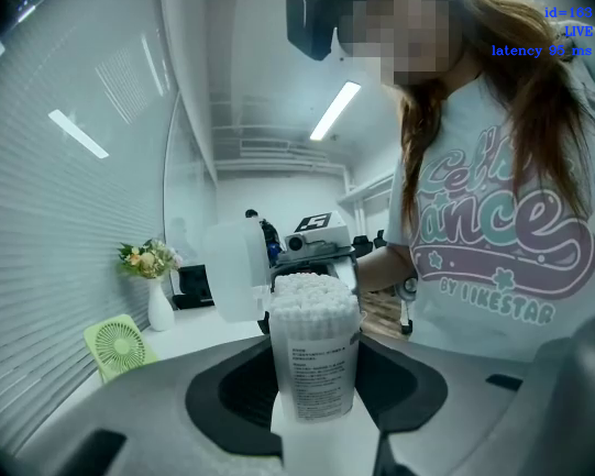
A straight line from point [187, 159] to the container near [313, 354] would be 187 cm long.
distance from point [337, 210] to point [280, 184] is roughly 149 cm
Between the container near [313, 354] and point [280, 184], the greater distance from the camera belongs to point [280, 184].
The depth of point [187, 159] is 138 cm.
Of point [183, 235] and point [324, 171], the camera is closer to point [183, 235].
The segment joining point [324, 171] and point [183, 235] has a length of 325 cm.
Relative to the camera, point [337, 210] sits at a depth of 392 cm.
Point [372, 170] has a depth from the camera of 312 cm.
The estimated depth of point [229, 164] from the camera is 297 cm.
